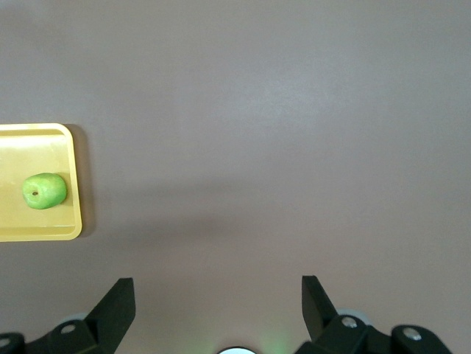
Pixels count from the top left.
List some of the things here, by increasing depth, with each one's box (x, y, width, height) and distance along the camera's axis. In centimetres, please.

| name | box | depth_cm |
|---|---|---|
| green apple | [22, 173, 45, 36] | 59.7 |
| yellow tray | [0, 123, 82, 119] | 64.4 |

